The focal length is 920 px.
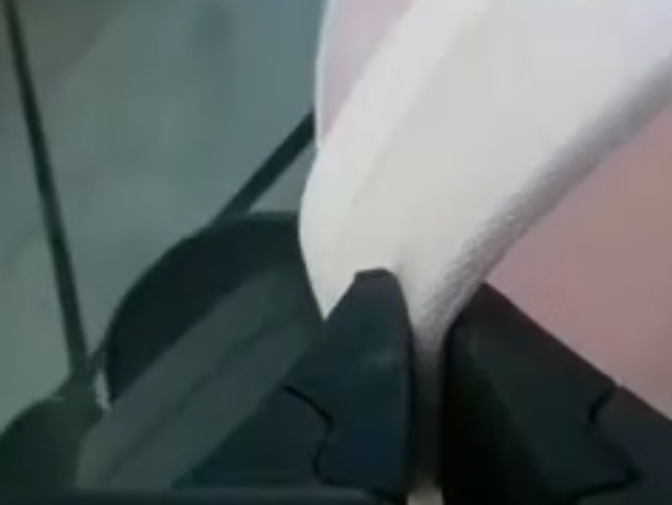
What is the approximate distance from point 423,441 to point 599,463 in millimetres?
27

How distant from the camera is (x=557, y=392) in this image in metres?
0.077

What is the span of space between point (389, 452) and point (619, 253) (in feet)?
0.296

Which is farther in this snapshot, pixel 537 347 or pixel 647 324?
pixel 647 324

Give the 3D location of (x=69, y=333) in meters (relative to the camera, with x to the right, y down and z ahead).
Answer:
(-0.644, 0.192, 2.224)

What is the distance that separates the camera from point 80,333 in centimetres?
219.9

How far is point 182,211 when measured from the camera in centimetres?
210.8

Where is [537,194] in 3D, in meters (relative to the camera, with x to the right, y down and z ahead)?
(0.020, -0.006, 0.094)

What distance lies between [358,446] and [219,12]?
236.7 centimetres

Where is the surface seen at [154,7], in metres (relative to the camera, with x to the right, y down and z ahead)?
(-0.523, -0.704, 2.573)

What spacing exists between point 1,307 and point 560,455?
2.602 metres

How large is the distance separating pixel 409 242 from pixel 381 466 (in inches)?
1.77

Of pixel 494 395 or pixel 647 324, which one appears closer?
pixel 494 395

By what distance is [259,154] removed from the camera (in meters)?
2.001

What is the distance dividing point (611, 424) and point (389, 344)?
0.022m

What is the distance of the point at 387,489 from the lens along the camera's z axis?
0.064 meters

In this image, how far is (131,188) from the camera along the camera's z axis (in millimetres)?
2294

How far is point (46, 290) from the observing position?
7.768ft

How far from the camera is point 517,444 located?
0.069 meters

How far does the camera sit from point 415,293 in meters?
0.101
